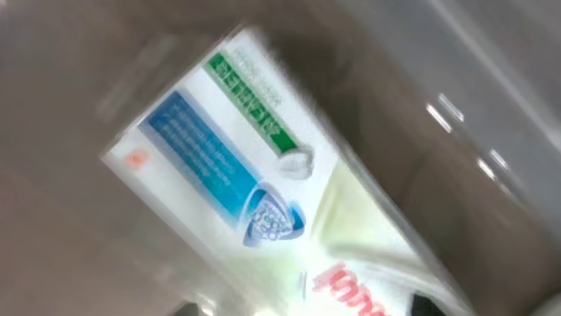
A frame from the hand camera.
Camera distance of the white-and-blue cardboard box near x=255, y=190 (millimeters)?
Roughly 111 millimeters.
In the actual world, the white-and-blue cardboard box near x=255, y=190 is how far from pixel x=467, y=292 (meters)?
Roughly 0.105 meters.
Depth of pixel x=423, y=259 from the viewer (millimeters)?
Roughly 115 millimeters.
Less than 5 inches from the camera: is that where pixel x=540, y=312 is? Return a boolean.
False
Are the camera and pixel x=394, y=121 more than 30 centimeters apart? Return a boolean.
False
